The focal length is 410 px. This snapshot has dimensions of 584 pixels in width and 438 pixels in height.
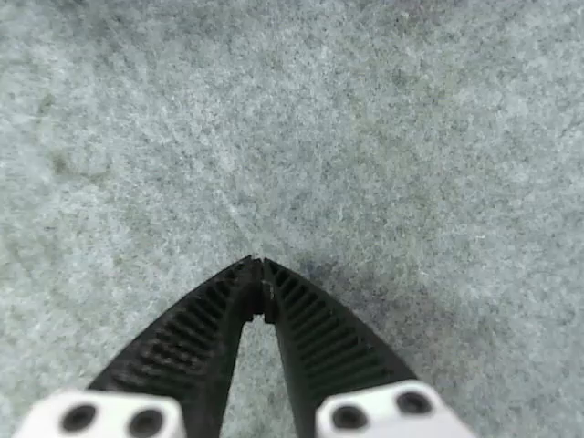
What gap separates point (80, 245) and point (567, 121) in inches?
6.49

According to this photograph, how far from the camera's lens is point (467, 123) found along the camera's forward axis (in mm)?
136

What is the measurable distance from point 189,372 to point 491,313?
100mm

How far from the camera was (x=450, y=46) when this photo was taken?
0.14 m

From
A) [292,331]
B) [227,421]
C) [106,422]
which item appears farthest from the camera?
[227,421]

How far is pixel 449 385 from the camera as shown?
13.5 cm

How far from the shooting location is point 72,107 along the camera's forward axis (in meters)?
0.14

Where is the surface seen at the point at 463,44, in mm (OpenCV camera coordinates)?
(58, -56, 137)

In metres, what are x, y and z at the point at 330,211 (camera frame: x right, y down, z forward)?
(0.015, -0.001, 0.136)

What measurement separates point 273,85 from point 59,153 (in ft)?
0.25

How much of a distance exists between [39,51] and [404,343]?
0.16m

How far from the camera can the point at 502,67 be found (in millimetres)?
137

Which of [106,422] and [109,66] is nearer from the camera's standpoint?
[106,422]

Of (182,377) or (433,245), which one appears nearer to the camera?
(182,377)

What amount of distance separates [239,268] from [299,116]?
54 millimetres

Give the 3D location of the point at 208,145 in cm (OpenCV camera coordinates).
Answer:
(-2.6, -2.3, 13.8)

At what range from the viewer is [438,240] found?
0.14 meters

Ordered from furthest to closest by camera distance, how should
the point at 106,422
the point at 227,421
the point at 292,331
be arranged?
the point at 227,421
the point at 292,331
the point at 106,422

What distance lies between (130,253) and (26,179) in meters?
0.04

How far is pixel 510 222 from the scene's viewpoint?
0.443 ft

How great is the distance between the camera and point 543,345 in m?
0.13

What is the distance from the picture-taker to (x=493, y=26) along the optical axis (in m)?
0.14

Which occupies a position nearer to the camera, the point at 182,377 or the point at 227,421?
the point at 182,377
